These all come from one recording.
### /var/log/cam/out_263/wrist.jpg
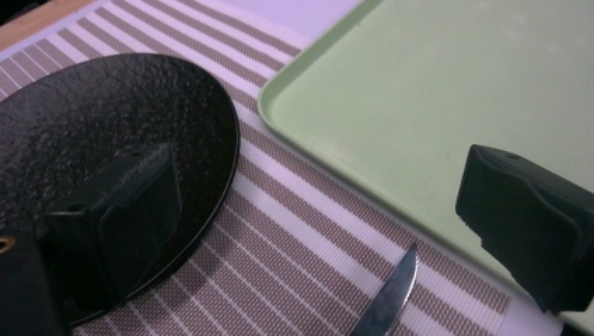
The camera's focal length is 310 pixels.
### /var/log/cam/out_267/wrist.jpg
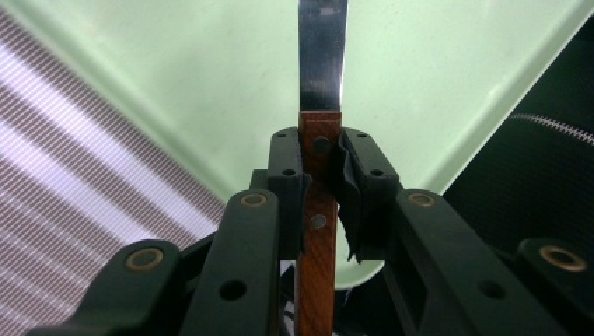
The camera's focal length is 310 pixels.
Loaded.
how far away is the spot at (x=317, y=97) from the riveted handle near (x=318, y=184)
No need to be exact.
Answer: 3cm
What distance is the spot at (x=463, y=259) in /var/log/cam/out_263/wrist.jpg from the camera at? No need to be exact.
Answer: 17cm
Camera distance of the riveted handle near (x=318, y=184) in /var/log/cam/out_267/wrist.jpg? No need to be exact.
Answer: 11cm
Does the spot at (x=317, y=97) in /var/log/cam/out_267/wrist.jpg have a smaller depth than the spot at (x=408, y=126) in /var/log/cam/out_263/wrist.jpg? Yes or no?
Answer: yes
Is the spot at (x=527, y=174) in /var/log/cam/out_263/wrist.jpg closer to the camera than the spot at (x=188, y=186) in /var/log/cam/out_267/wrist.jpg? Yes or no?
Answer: yes
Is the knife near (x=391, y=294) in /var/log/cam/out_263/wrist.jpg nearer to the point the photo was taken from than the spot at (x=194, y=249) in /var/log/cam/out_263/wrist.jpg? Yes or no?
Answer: yes
